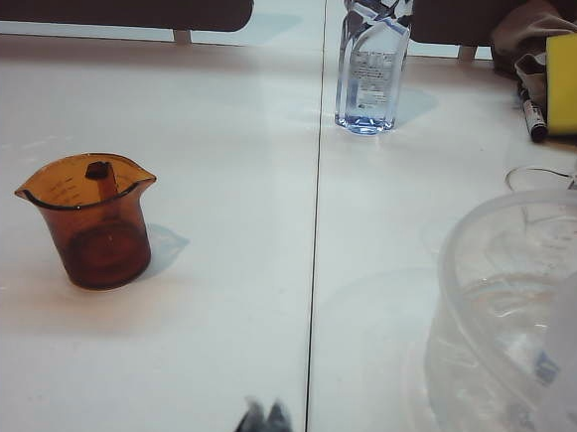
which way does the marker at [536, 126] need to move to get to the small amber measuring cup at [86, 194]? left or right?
Left.
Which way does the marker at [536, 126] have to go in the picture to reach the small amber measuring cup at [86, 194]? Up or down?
Down.
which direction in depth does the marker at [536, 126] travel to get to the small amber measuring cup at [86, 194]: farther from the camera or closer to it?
Closer.
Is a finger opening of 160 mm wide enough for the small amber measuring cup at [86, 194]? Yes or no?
Yes.
